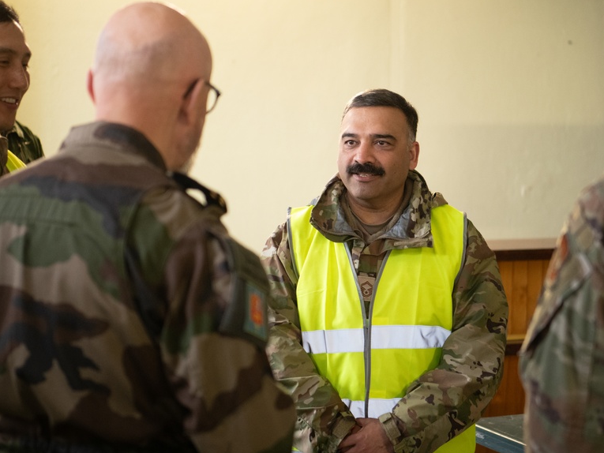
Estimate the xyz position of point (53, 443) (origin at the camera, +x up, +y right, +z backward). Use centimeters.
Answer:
(-33, -38, -119)

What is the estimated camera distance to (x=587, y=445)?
3.71 ft

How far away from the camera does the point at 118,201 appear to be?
3.75 ft

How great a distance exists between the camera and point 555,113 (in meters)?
4.06

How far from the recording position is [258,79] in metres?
3.49

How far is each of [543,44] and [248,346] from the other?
331cm

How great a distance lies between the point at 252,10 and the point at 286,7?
160mm

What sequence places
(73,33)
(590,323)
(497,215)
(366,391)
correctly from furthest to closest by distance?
(497,215) → (73,33) → (366,391) → (590,323)

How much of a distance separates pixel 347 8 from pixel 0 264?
2.74 m

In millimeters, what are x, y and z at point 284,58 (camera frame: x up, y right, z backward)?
(758, -78, -3525)

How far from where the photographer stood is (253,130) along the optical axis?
11.5 ft

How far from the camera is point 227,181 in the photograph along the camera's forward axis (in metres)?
3.49

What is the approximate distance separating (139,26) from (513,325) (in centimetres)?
265

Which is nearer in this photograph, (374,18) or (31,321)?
(31,321)

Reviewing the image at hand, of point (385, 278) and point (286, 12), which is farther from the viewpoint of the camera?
point (286, 12)

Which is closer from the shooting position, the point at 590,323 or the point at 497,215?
the point at 590,323

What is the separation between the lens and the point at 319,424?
2077 mm

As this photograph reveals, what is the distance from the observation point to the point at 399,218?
2274 millimetres

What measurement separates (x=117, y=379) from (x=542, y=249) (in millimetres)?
2778

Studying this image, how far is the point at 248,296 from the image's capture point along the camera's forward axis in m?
1.16

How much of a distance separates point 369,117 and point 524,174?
191 cm

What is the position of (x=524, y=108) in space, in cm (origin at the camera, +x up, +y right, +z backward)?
(60, 113, -400)

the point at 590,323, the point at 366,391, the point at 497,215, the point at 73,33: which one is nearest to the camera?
the point at 590,323
